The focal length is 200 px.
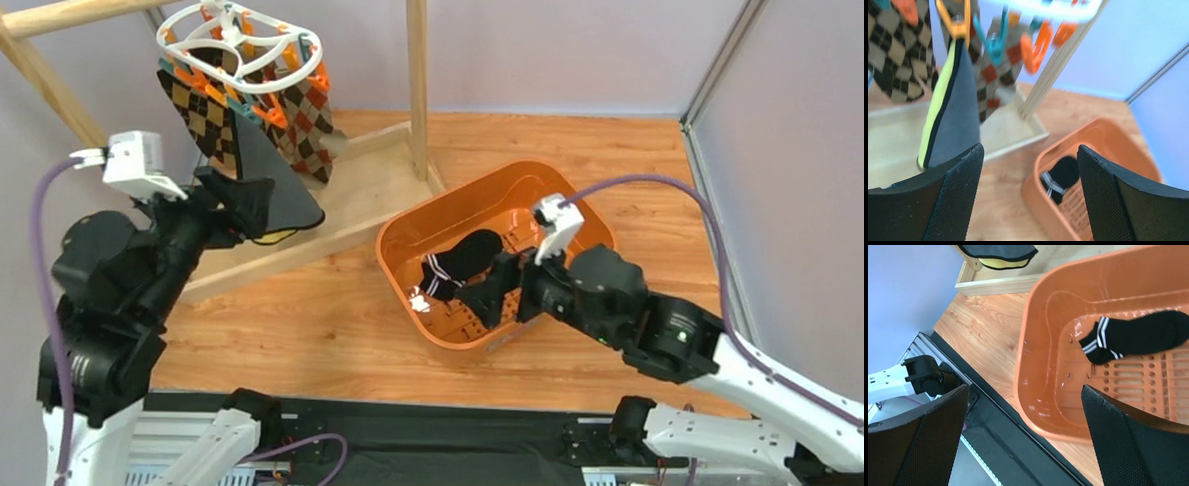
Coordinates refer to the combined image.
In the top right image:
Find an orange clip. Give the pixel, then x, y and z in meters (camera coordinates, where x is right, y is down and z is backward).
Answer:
(959, 32), at (-0.078, -0.095, -0.207)

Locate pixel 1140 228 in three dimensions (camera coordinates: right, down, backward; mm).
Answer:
(37, 36, -66)

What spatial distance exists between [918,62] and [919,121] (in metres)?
0.257

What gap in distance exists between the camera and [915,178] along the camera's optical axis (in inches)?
3.22

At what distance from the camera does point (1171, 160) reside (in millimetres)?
864

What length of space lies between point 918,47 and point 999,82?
0.159 metres

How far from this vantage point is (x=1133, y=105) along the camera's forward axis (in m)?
1.074

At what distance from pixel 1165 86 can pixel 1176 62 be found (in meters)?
0.115

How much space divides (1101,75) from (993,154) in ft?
2.107

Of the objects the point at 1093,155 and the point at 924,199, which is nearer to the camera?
the point at 924,199

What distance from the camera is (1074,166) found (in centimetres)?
64.8

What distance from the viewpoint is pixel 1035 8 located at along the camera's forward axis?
0.540 ft

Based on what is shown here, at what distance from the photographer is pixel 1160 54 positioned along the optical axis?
0.856m

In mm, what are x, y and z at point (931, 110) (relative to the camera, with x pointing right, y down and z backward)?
(-139, -16, -271)

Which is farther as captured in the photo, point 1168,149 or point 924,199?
point 1168,149

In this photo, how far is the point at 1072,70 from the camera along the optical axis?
2.810 feet

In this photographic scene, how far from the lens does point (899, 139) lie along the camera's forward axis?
530mm

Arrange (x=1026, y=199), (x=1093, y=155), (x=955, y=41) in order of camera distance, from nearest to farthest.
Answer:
(x=1093, y=155), (x=955, y=41), (x=1026, y=199)
